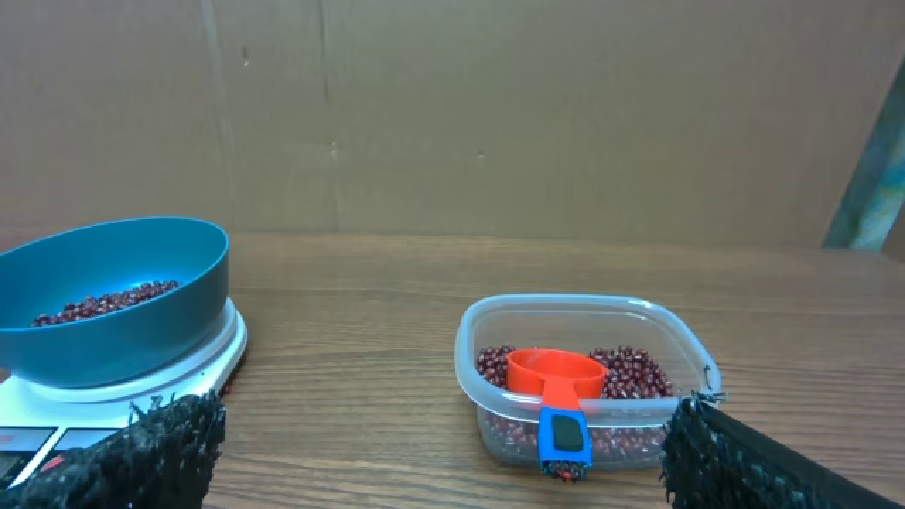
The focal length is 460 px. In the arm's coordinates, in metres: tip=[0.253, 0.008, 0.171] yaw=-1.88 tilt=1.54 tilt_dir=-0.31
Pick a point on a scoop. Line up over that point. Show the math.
Scoop: pixel (539, 376)
Going straight down, the gripper lands: below the image
Error right in the image ≈ 0.054 m
Error up in the image ≈ 0.145 m
Image right, in the arm's axes = (cos(yaw), sin(yaw)) = (cos(-1.88), sin(-1.88)) = (-0.304, -0.953)
Image up, in the arm's axes = (-sin(yaw), cos(yaw)) = (0.953, -0.304)
Move = error right × image right + error up × image up = 0.054 × (-0.304, -0.953) + 0.145 × (0.953, -0.304) = (0.122, -0.096) m
Target = tip + move = (0.253, 0.008) + (0.122, -0.096) = (0.375, -0.088) m
Distance to move = √(0.122² + (-0.096)²) = 0.155 m
Already lined up (within 0.02 m)? 0.155 ≥ 0.02, so no
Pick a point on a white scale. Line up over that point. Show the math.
White scale: pixel (54, 419)
Going straight down, the gripper lands: below the image
Error right in the image ≈ -0.261 m
Error up in the image ≈ 0.149 m
Image right, in the arm's axes = (cos(yaw), sin(yaw)) = (cos(-1.88), sin(-1.88)) = (-0.304, -0.953)
Image up, in the arm's axes = (-sin(yaw), cos(yaw)) = (0.953, -0.304)
Move = error right × image right + error up × image up = -0.261 × (-0.304, -0.953) + 0.149 × (0.953, -0.304) = (0.221, 0.203) m
Target = tip + move = (0.253, 0.008) + (0.221, 0.203) = (0.474, 0.211) m
Distance to move = √(0.221² + 0.203²) = 0.300 m
Already lined up (within 0.02 m)? 0.300 ≥ 0.02, so no
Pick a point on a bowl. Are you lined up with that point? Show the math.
Bowl: pixel (95, 260)
Going straight down, the gripper lands: below the image
Error right in the image ≈ -0.303 m
Error up in the image ≈ 0.273 m
Image right, in the arm's axes = (cos(yaw), sin(yaw)) = (cos(-1.88), sin(-1.88)) = (-0.304, -0.953)
Image up, in the arm's axes = (-sin(yaw), cos(yaw)) = (0.953, -0.304)
Move = error right × image right + error up × image up = -0.303 × (-0.304, -0.953) + 0.273 × (0.953, -0.304) = (0.352, 0.206) m
Target = tip + move = (0.253, 0.008) + (0.352, 0.206) = (0.605, 0.214) m
Distance to move = √(0.352² + 0.206²) = 0.408 m
Lined up (within 0.02 m)? 0.408 ≥ 0.02, so no
